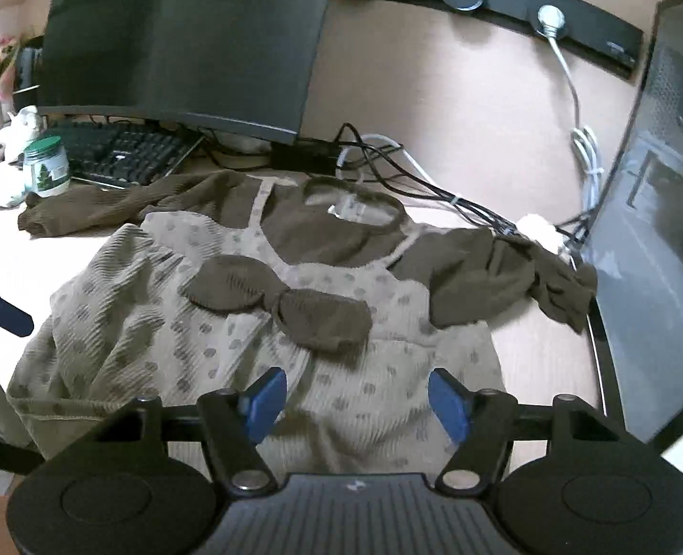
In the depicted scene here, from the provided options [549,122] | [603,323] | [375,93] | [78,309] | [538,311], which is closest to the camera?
[78,309]

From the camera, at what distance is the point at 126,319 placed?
22.4 centimetres

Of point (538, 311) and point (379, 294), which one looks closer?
point (379, 294)

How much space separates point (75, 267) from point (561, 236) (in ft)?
1.991

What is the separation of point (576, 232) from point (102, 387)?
1.872ft

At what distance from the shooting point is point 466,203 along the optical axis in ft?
1.641

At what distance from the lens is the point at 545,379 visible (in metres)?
0.272

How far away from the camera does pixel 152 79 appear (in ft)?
1.327

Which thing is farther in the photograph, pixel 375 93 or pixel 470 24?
pixel 375 93

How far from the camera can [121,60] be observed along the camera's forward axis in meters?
0.400

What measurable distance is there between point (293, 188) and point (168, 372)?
0.283m

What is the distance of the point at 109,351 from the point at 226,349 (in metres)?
0.085

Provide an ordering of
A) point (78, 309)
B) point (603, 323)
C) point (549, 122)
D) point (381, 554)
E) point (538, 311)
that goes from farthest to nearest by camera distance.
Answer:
point (549, 122), point (538, 311), point (603, 323), point (78, 309), point (381, 554)

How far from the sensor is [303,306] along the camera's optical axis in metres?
0.241

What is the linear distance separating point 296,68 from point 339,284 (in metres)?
0.237

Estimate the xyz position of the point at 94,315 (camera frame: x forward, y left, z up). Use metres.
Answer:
(0.209, 0.176, -0.025)

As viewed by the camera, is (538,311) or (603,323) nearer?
(603,323)

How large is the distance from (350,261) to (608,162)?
1.324 feet

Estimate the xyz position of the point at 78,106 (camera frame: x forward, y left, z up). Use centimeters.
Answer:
(46.8, 48.9, 31.7)

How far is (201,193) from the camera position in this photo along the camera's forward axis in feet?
1.188

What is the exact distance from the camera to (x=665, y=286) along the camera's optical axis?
18.8 centimetres

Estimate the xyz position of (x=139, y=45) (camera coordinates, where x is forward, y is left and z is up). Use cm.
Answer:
(38.0, 30.2, 34.1)

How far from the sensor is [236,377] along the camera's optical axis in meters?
0.205
